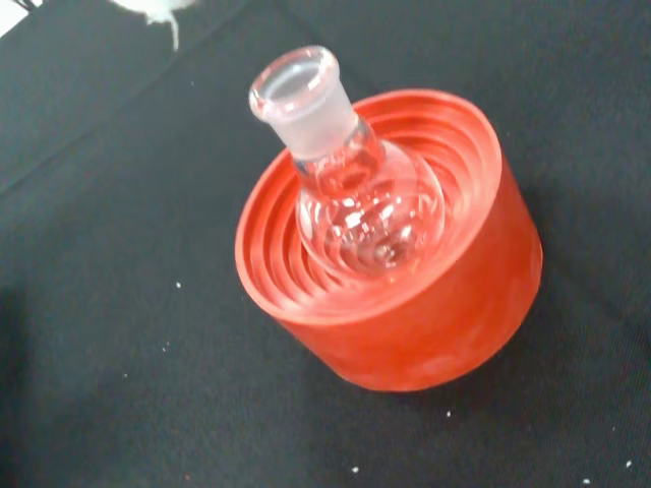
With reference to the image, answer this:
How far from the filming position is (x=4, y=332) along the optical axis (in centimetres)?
34.6

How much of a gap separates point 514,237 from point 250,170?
0.173 meters

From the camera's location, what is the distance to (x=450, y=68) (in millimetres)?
299

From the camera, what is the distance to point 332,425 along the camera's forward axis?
0.215 meters

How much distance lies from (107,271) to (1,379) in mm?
75

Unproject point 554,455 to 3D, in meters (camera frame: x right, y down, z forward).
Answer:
(0.064, 0.060, 0.176)

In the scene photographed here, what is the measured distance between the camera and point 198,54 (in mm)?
435

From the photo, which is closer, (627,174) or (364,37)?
(627,174)

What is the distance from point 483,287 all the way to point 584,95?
115mm

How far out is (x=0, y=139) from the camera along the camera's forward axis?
51.7 centimetres

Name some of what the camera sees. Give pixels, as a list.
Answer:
- small clear round-bottom flask (356, 199)
- red ribbed ring stand (428, 315)

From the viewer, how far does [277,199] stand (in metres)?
0.229

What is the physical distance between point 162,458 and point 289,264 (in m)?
0.094

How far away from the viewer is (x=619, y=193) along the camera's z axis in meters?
0.216

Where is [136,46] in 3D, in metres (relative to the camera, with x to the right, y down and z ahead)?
(-0.152, -0.158, 0.496)

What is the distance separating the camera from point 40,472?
0.884 ft

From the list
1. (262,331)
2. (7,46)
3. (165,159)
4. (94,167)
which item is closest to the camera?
(262,331)
